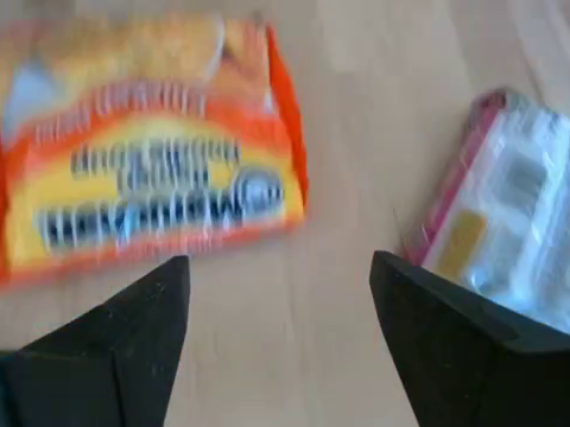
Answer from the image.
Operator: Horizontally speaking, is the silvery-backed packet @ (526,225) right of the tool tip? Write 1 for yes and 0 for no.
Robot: 1
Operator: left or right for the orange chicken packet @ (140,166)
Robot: left
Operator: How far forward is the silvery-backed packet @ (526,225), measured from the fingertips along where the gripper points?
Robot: 6.5 cm
